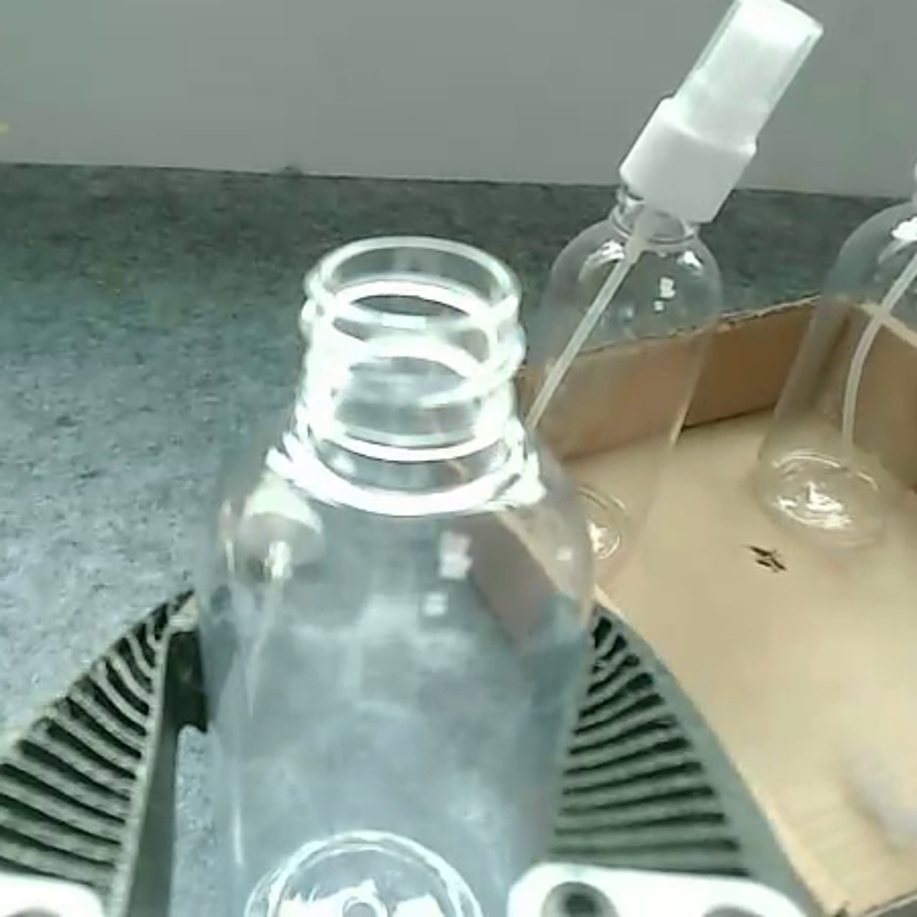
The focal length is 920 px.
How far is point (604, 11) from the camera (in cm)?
39.9
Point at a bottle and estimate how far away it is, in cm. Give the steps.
Position in the image: (628, 310)
Edges: (568, 244), (720, 298)
Size in pixels = √((720 - 568)² + (298 - 244)²) = 161 px
True size ≈ 3.7 cm
Depth = focal length · true size / size in pixels = 920 · 3.7 / 161 = 21.1 cm
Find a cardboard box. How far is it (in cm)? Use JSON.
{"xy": [822, 661], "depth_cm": 24.5}
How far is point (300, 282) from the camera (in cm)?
37.7
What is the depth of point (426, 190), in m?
0.439
